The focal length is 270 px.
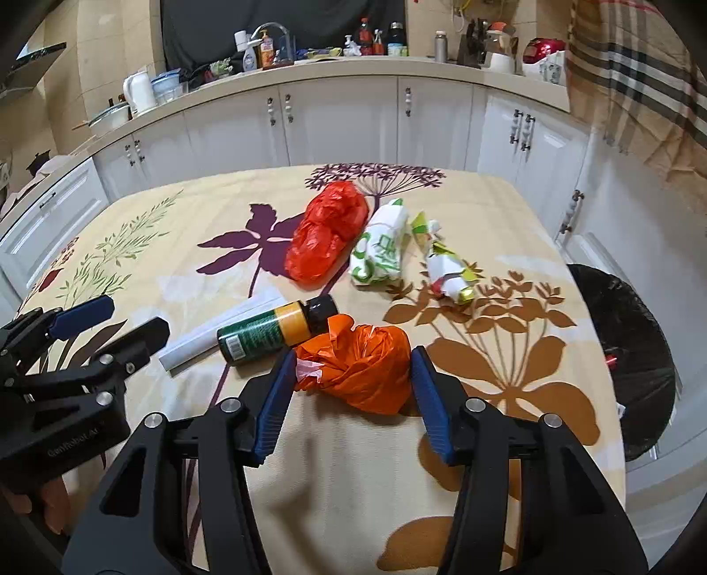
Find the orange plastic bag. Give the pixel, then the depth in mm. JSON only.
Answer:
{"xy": [360, 365], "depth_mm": 107}

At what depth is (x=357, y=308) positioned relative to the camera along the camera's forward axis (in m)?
0.17

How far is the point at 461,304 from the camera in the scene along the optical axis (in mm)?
159

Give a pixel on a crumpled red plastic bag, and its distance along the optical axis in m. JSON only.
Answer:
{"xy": [327, 232], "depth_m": 0.190}

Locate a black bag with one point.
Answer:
(627, 354)

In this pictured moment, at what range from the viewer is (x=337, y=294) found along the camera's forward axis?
0.18m

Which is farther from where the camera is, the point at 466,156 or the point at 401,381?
the point at 466,156

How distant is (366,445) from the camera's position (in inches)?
4.47

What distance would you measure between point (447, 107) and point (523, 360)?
1.03 metres

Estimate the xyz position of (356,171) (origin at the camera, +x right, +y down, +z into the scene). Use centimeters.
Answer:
(0.2, -14.3, 32.3)

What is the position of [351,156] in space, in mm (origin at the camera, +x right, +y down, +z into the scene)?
(-13, -514, 1005)

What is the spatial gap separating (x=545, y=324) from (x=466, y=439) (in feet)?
0.43

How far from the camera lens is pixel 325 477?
103 mm

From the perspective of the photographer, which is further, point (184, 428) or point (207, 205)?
point (207, 205)

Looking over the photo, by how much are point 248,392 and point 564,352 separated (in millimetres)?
178

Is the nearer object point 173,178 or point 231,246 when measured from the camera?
point 231,246

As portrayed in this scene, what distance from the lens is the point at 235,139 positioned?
36.23 inches

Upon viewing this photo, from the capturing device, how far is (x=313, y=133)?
928mm

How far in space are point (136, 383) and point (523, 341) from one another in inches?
10.13

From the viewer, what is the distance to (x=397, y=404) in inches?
4.55
